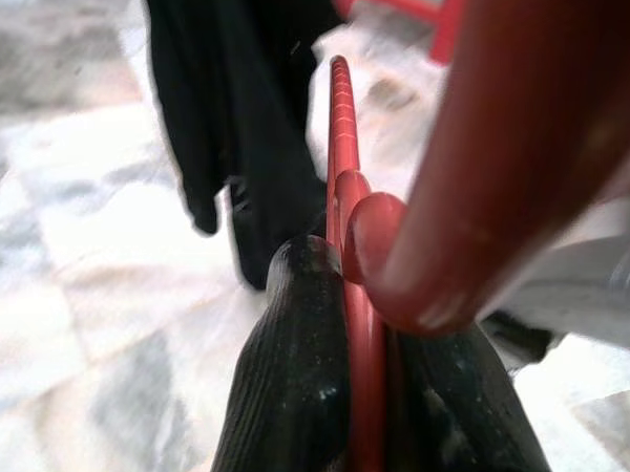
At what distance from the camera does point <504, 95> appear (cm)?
5.4 cm, roughly.
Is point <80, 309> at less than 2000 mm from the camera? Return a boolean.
true
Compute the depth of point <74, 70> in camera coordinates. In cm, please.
97.9 cm.
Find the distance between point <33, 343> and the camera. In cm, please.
Maybe 77.9 cm.
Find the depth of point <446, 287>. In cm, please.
Depth: 7.2 cm.
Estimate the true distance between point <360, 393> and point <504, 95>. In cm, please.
About 4.9 cm, straight-line.
